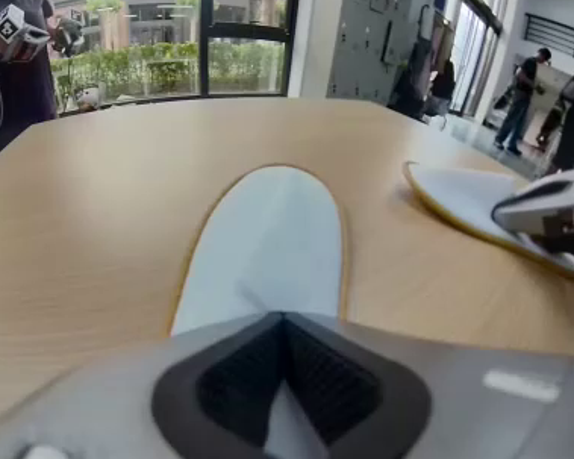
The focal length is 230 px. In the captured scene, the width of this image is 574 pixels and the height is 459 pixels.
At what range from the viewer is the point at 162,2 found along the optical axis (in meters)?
1.192

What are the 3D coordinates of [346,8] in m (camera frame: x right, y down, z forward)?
(0.495, -1.690, 1.274)

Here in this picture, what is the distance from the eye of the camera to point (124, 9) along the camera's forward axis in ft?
3.575

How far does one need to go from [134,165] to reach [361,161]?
0.286 m

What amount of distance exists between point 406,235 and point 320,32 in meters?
2.155

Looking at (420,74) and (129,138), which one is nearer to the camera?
(129,138)

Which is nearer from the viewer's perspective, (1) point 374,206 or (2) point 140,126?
(1) point 374,206

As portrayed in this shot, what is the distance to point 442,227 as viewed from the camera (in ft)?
0.675

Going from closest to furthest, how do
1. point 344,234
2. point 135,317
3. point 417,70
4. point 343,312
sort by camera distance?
point 135,317
point 343,312
point 344,234
point 417,70

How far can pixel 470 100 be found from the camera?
4013 millimetres

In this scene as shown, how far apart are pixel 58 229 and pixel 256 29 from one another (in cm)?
242.2

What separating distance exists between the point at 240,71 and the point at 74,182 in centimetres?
232.9

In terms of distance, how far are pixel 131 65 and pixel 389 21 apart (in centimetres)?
237.4

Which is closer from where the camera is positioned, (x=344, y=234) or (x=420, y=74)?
(x=344, y=234)

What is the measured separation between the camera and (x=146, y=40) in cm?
135.0

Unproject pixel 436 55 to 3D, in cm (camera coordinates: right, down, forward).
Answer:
(187.0, -203.8, 203.2)

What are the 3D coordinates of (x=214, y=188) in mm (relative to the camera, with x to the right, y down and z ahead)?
(-67, -37, 202)

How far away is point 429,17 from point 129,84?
10.875 feet

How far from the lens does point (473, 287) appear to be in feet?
0.506

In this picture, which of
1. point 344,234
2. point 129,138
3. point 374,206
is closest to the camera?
point 344,234

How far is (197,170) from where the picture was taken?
8.78 inches

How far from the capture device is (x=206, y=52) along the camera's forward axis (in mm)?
1587

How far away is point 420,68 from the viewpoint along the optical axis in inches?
84.20
